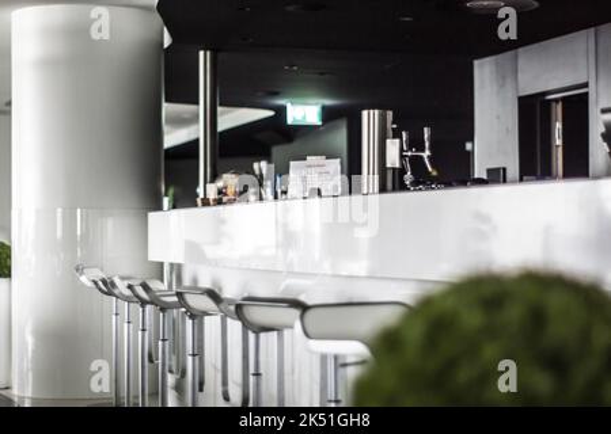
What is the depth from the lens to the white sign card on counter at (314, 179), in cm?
532.8
